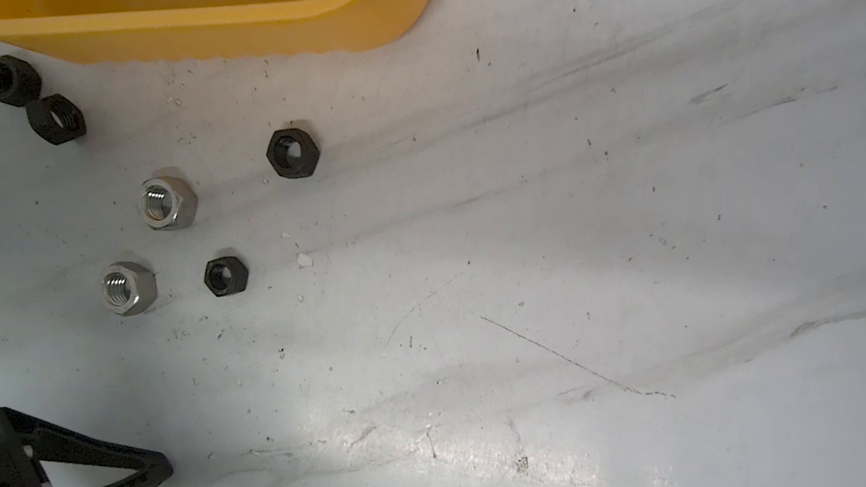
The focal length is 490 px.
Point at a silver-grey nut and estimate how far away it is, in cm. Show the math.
Position in the image: (126, 283)
Edge pixels: (101, 288), (155, 288)
Apparent size = 155 - 101 = 54 px
Actual size ≈ 2.7 cm
Depth = focal length · actual size / apparent size = 490 · 2.7 / 54 = 24.5 cm
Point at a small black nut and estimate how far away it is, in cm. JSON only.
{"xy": [10, 76], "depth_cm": 26.3}
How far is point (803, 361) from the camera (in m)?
0.222
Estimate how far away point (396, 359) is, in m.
0.248
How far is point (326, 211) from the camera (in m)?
0.247
